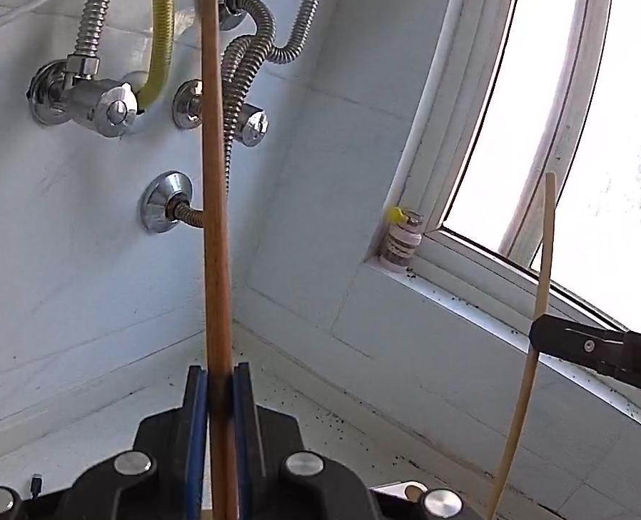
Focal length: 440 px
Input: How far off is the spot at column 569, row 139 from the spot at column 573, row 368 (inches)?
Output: Approximately 12 inches
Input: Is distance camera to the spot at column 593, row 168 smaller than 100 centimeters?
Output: Yes
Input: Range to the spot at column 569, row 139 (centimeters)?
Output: Approximately 54 centimeters
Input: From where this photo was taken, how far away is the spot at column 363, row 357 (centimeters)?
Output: Approximately 60 centimeters
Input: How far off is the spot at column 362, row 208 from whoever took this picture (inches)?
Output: Approximately 22 inches
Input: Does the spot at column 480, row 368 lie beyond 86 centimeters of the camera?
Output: No
